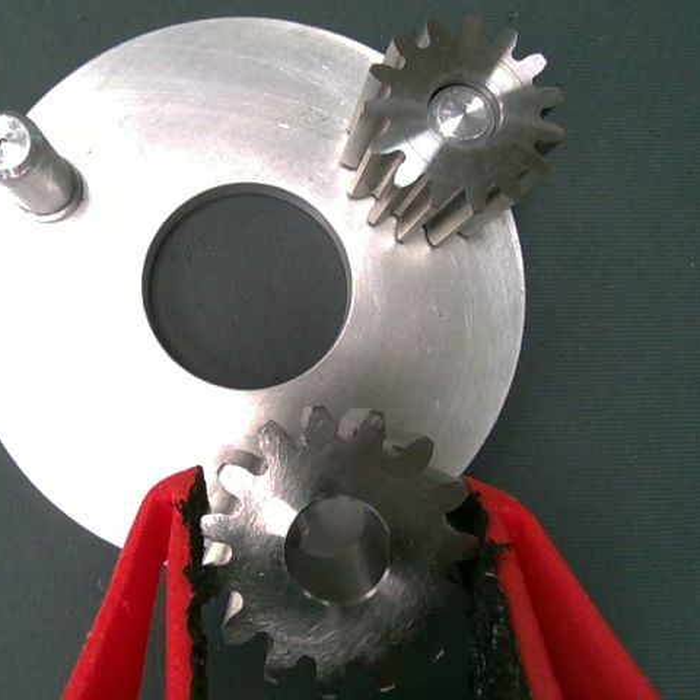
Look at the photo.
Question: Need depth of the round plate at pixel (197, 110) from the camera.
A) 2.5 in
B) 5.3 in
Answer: B

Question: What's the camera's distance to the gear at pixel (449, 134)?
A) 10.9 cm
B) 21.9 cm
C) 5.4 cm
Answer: A

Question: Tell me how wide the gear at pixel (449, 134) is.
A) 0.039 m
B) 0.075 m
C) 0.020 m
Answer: A

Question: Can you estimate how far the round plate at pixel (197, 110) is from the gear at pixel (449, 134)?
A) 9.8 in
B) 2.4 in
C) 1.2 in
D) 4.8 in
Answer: B

